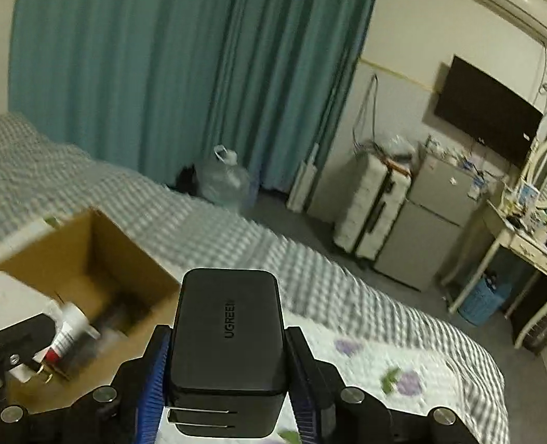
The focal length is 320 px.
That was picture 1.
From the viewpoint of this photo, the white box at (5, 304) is 0.12 m away.
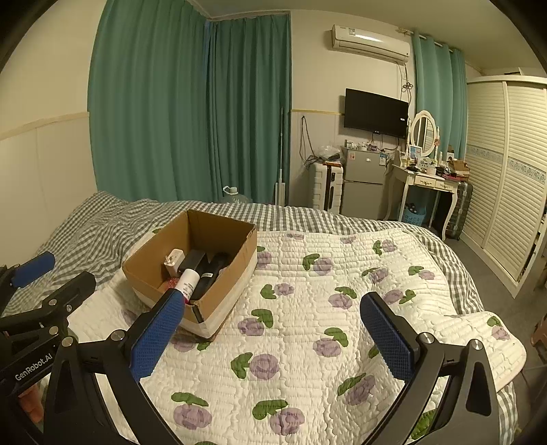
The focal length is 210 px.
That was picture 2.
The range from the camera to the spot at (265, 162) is 2.29 m.
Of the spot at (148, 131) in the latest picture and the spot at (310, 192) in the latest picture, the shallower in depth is the spot at (148, 131) in the latest picture.
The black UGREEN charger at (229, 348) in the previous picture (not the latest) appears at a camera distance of 0.09 m.
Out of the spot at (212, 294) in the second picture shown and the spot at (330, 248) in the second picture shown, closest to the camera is the spot at (212, 294) in the second picture shown.
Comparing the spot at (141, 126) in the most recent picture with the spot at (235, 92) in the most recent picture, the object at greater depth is the spot at (235, 92) in the most recent picture.
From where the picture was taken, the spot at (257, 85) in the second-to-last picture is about 2.14 m away.
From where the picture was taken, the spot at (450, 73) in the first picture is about 1.59 m away.
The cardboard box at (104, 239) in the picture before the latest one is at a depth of 0.38 m.
